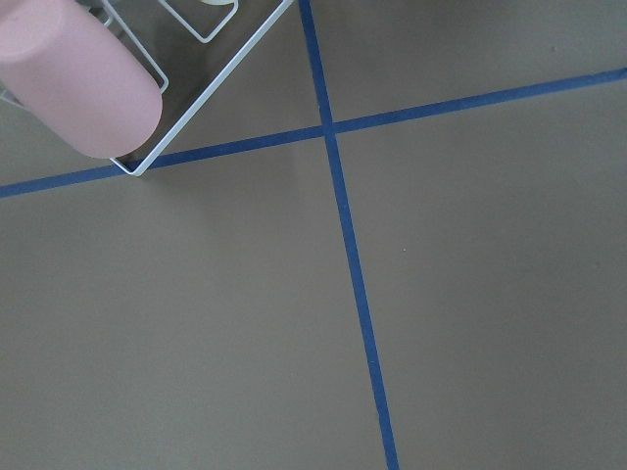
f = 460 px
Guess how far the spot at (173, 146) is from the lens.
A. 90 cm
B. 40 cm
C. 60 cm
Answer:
B
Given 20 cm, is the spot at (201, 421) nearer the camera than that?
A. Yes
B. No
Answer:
B
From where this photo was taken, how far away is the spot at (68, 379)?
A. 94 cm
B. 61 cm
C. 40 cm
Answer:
C
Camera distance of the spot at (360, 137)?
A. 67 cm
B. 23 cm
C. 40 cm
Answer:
C
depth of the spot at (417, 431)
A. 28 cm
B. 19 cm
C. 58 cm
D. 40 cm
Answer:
D
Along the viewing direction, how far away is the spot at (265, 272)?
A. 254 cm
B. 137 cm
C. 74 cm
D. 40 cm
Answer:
D
